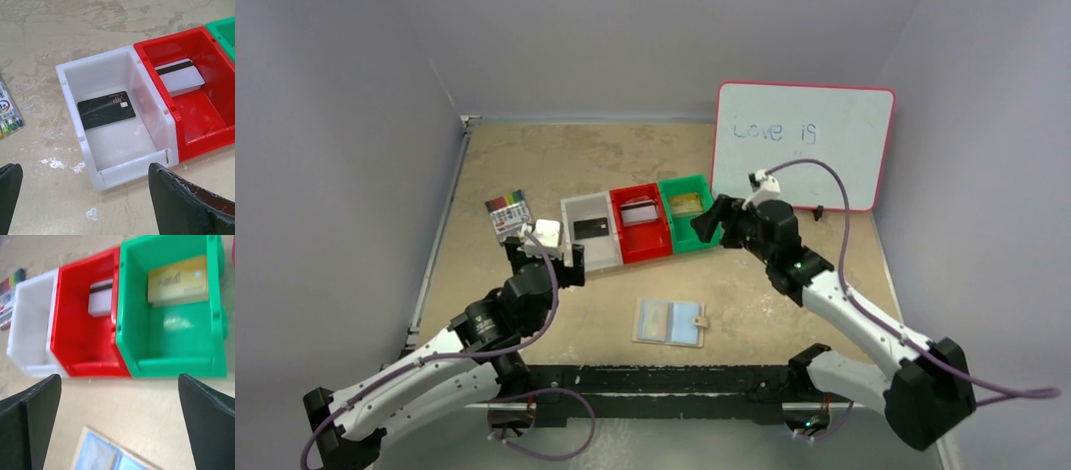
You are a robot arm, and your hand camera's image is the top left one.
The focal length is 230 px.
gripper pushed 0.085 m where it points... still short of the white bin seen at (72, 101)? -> Yes.
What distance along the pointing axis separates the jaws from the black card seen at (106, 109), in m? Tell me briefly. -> 0.199 m forward.
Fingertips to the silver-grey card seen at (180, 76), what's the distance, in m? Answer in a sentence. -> That's about 0.300 m.
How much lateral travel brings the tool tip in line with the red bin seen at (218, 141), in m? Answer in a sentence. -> I'd say 0.174 m to the right.
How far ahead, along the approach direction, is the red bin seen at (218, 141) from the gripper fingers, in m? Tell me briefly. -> 0.116 m in the pointing direction.
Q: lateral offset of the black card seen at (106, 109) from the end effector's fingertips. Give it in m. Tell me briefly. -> 0.025 m to the right, more or less.
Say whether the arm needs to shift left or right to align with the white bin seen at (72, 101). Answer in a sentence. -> Pretty sure it's left.
